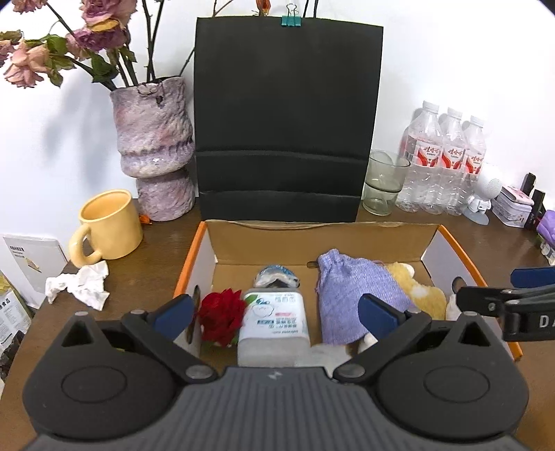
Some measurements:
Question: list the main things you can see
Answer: Open box, mug, flower vase, clear bottles, glass, black panel, crumpled tissue, black gripper

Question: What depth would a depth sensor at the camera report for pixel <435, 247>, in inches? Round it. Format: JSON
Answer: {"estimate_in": 13}

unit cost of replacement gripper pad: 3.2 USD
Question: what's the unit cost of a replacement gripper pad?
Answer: A replacement gripper pad costs 3.2 USD.

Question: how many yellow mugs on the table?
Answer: One yellow mug

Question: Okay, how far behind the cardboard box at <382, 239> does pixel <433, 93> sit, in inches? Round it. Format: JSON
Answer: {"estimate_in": 2}

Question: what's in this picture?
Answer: A wrist or gripper camera view of a dark tabletop with an open box of assorted items, surrounded by a mug, a vase of flowers, bottles and other objects.

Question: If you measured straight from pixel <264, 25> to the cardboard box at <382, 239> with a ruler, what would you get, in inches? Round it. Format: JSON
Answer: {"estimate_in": 13}

